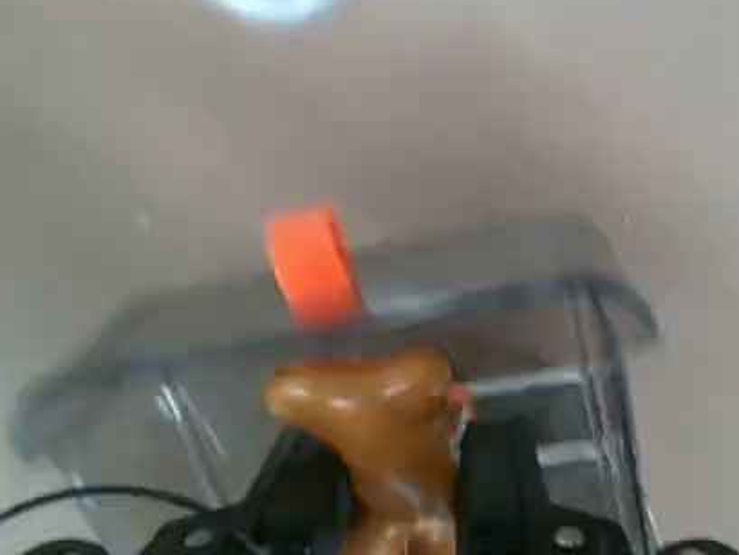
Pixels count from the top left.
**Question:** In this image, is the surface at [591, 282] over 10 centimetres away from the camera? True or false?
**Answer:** True

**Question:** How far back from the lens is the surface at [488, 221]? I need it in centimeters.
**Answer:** About 26.9 centimetres

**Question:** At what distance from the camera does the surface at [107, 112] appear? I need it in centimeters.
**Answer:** About 27.3 centimetres

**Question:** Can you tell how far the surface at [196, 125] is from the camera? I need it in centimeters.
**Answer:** About 27.0 centimetres

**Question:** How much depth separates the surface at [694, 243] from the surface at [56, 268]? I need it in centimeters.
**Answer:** About 4.6 centimetres

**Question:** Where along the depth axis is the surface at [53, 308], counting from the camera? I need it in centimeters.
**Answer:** About 31.5 centimetres

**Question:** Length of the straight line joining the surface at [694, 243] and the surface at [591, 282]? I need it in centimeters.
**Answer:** About 4.3 centimetres

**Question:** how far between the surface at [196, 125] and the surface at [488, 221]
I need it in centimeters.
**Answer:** About 11.7 centimetres

